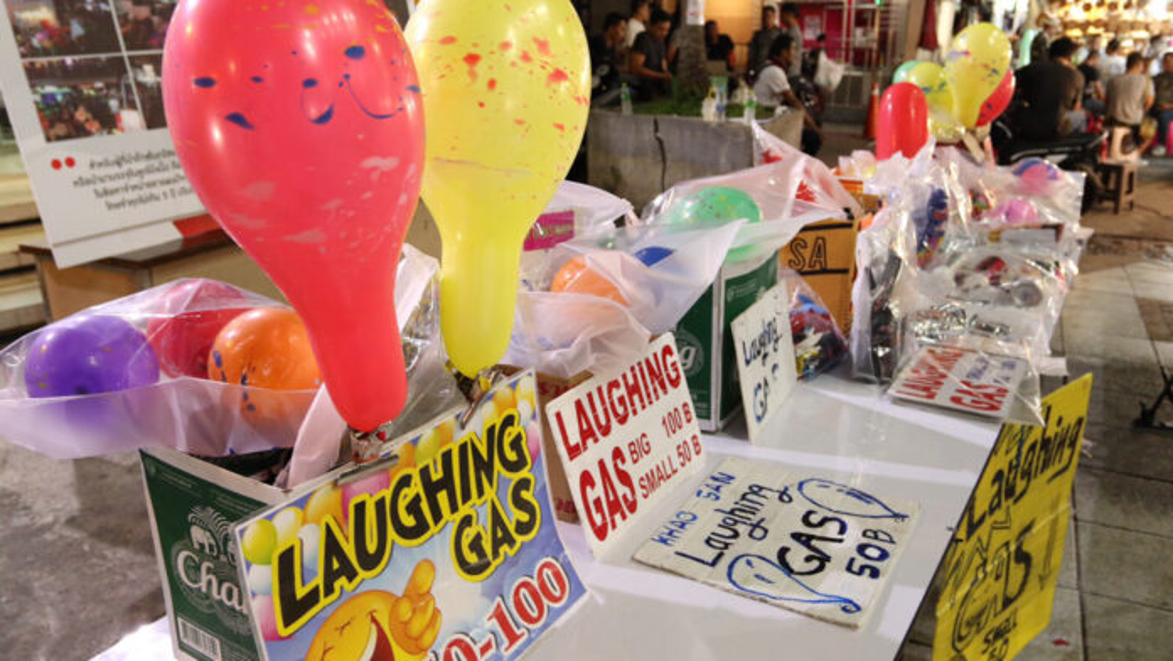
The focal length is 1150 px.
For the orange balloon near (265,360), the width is 10.8 centimetres.
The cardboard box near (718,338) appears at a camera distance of 169.3 centimetres.
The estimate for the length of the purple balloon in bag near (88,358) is 12.5 centimetres.
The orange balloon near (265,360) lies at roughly 113.1 centimetres from the camera.
